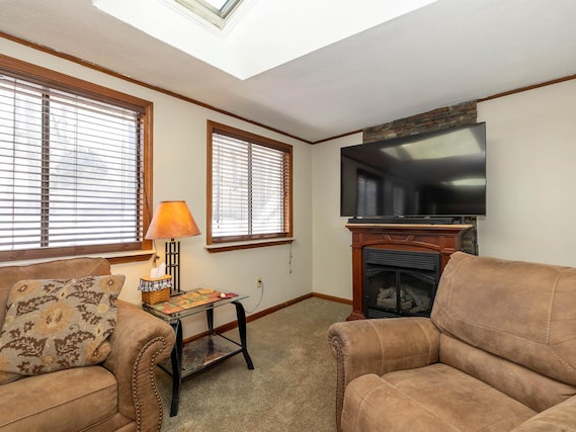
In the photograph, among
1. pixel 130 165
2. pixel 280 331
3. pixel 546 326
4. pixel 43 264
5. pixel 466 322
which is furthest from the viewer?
pixel 280 331

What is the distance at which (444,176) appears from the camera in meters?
2.56

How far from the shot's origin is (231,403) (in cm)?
183

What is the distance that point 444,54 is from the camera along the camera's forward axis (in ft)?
6.35

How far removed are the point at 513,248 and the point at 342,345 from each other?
7.23ft

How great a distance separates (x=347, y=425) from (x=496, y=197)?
2484 mm

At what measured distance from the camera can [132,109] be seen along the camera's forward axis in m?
2.40

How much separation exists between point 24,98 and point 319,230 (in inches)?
127

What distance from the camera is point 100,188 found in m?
2.25

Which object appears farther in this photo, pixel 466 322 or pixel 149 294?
pixel 149 294

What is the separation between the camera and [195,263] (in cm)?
272

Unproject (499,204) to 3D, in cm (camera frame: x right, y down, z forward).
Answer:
(202, -11, 259)

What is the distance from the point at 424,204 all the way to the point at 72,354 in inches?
110

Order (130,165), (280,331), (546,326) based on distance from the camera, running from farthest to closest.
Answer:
(280,331)
(130,165)
(546,326)

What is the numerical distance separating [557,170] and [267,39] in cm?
263

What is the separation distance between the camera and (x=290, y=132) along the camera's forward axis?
3.71 m

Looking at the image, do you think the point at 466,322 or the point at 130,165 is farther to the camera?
the point at 130,165

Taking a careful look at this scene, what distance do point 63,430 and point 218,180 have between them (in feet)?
7.31

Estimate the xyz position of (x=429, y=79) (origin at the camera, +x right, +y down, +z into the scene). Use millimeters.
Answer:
(1180, -1134, 2290)

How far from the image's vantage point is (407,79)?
7.54ft

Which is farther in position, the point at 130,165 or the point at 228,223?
the point at 228,223

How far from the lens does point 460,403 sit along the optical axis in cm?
106

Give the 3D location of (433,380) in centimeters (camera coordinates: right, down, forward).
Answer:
(65, 73, 123)
